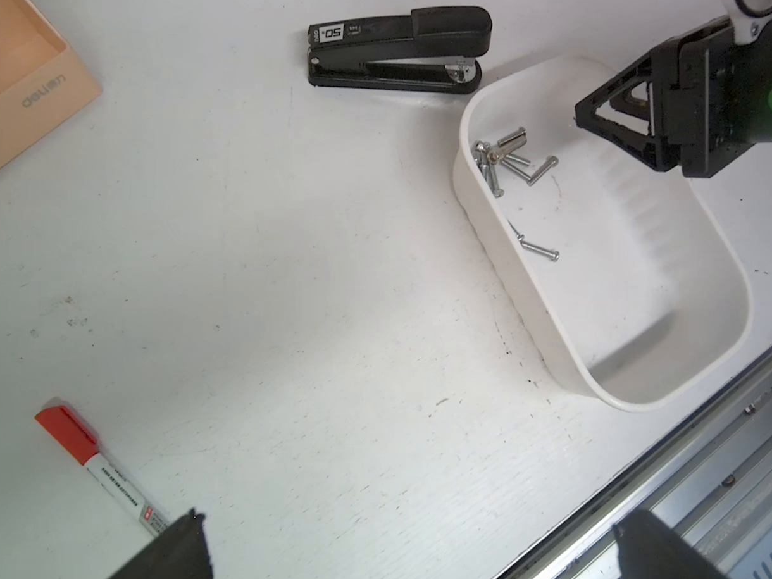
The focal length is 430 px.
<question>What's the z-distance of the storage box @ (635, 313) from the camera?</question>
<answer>0.369 meters.</answer>
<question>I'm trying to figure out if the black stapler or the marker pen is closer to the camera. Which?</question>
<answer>The marker pen.</answer>
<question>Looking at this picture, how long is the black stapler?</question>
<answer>0.145 meters.</answer>
